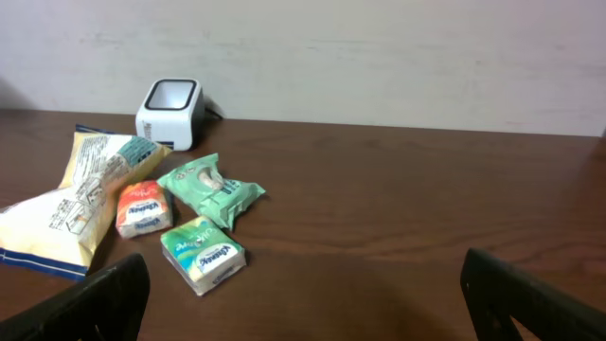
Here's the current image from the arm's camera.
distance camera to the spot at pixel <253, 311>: 26.1 cm
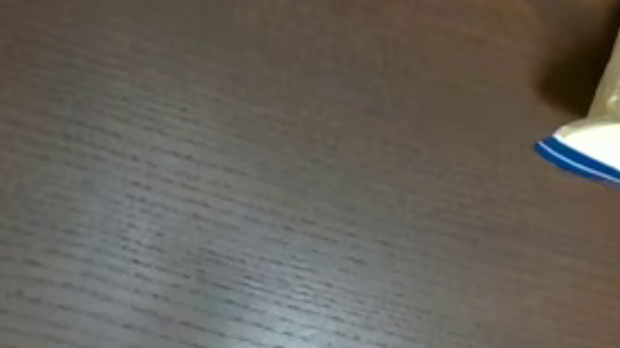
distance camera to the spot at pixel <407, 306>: 26.6 cm
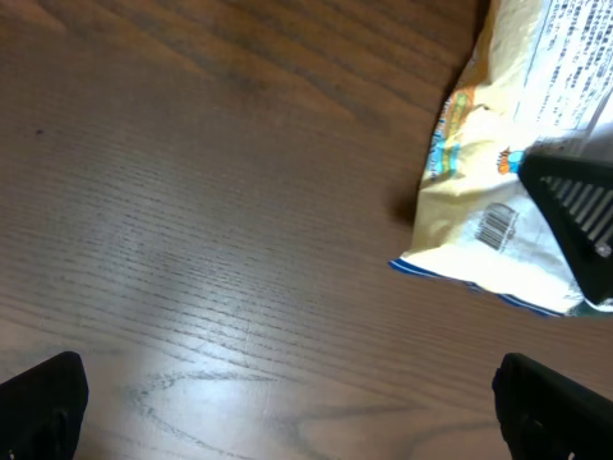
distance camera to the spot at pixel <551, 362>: 32.1 cm
